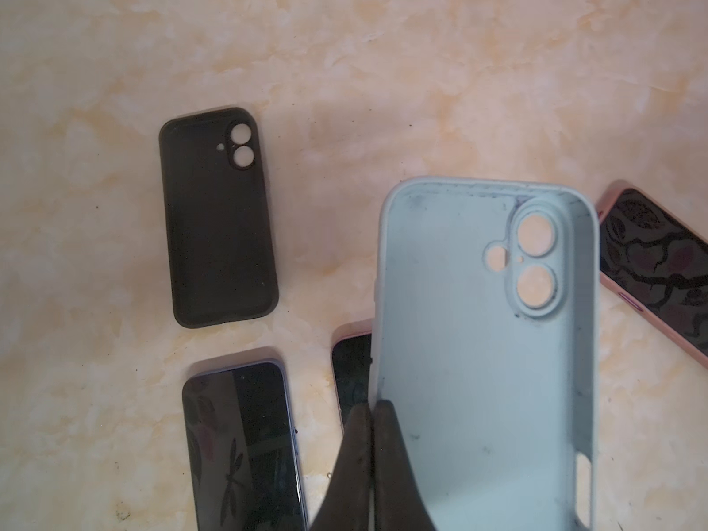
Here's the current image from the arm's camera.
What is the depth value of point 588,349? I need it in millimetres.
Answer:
101 millimetres
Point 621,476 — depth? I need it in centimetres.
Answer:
21.3 centimetres
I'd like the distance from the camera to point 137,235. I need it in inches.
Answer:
9.3 inches
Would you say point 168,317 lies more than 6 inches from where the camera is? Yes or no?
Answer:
yes
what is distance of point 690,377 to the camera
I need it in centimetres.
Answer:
21.7 centimetres
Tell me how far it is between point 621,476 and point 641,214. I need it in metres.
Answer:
0.183 metres
